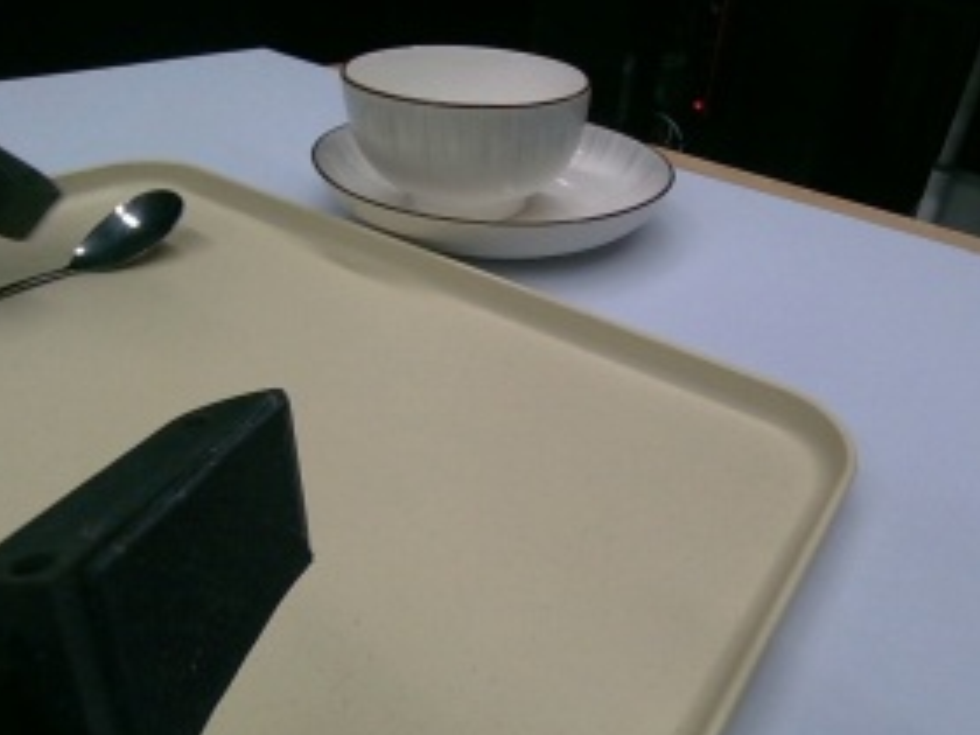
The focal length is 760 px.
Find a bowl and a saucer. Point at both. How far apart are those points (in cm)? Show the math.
Bowl: pixel (467, 113), depth ≈ 30.7 cm
Saucer: pixel (551, 229), depth ≈ 32.3 cm
Difference across the image ≈ 5.5 cm
Depth difference = 32.3 - 30.7 = 1.6 cm
Total distance = √(difference across the image² + depth difference²) = √(5.5² + 1.6²) = 5.7 cm
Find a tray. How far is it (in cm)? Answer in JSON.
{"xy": [575, 488], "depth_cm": 22.7}
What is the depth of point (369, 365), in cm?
26.7
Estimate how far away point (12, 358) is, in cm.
25.2
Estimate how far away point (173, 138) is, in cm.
44.7
